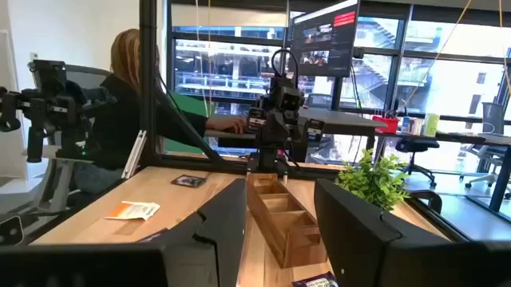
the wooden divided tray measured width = 8.7 centimeters.
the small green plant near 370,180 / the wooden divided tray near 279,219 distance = 16.8 centimeters.
